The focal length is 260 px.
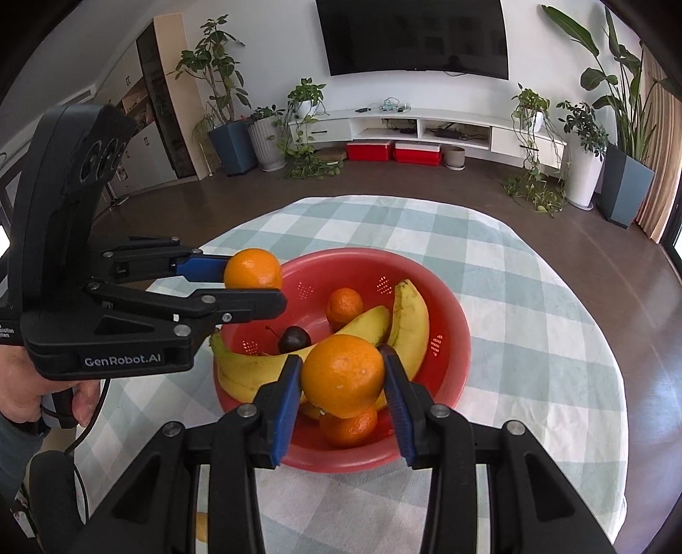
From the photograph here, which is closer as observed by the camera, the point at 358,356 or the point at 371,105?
the point at 358,356

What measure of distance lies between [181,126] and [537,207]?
131.72 inches

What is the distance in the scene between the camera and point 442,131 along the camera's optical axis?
1.515m

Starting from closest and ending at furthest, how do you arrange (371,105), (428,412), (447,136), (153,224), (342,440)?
1. (428,412)
2. (342,440)
3. (447,136)
4. (371,105)
5. (153,224)

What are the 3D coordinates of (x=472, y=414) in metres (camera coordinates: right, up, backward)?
(0.106, -0.096, -0.177)

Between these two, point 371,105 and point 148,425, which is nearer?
point 148,425

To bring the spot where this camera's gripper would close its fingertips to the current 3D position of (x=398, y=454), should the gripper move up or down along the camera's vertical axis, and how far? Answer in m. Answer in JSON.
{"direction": "down", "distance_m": 0.052}

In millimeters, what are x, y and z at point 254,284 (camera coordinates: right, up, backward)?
(-50, 7, -144)

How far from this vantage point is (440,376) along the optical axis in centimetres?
16.3

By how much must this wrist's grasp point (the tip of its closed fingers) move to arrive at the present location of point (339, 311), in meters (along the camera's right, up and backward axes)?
(-0.003, 0.023, -0.104)

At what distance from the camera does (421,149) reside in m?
1.621

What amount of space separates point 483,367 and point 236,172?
103.49 inches

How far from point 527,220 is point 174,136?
350.4 centimetres

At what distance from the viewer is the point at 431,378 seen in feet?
0.582

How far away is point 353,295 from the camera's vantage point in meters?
0.238

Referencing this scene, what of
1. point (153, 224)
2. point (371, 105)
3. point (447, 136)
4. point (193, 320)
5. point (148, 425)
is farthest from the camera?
point (153, 224)

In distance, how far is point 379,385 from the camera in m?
0.106

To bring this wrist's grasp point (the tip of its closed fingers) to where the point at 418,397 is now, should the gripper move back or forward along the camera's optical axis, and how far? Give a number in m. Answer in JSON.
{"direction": "back", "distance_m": 0.046}

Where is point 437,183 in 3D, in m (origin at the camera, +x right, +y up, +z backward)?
(0.612, 0.725, -1.492)

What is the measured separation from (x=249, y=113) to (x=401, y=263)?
2564 mm

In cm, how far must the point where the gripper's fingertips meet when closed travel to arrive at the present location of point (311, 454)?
5.8

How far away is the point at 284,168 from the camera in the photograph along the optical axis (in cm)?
207.5

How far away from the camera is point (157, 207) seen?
2.304 meters

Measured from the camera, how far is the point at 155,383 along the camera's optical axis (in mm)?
233

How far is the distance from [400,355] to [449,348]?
0.121 ft

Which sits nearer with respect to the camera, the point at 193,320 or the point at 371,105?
the point at 193,320

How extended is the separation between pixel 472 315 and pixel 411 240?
143mm
